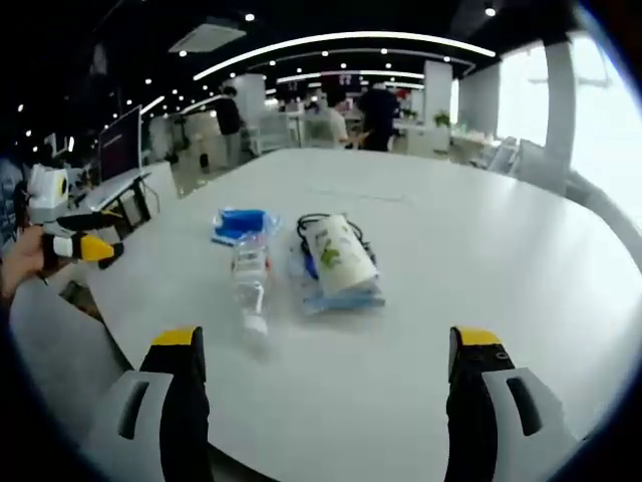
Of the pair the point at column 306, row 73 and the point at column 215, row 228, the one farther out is the point at column 306, row 73.
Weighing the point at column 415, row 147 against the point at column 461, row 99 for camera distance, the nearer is the point at column 415, row 147.
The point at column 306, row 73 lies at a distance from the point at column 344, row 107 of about 3.47 meters.
